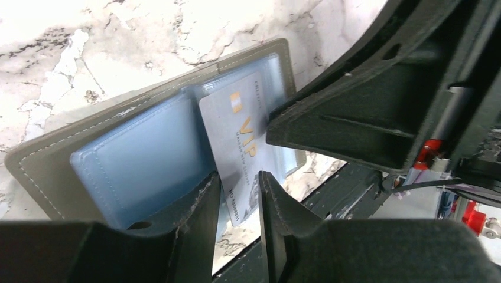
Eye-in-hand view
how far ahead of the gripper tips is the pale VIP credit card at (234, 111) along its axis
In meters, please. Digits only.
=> 0.030
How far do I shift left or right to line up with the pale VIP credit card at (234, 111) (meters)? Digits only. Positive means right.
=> -0.004
